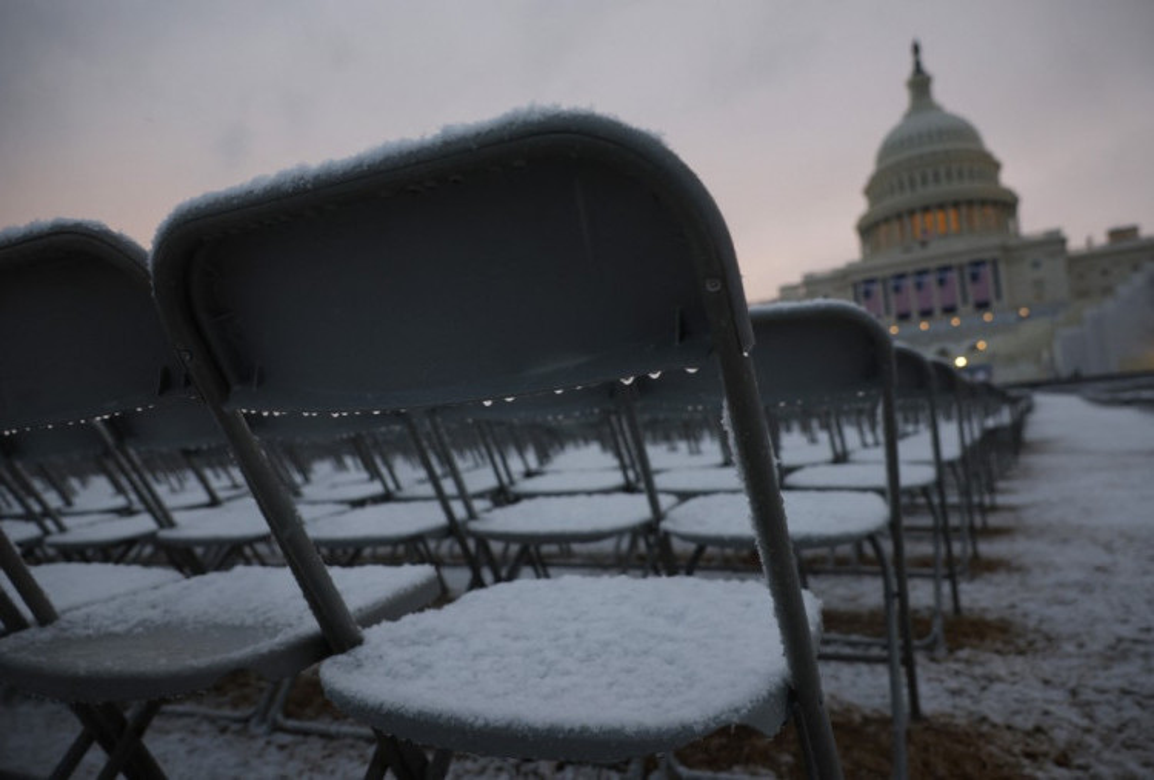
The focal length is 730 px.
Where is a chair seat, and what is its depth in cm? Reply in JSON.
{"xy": [574, 665], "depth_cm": 66.7}
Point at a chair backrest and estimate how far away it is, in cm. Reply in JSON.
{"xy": [466, 302], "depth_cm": 61.2}
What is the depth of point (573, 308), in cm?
59.3
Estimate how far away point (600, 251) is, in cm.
56.9
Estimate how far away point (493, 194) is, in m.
0.556
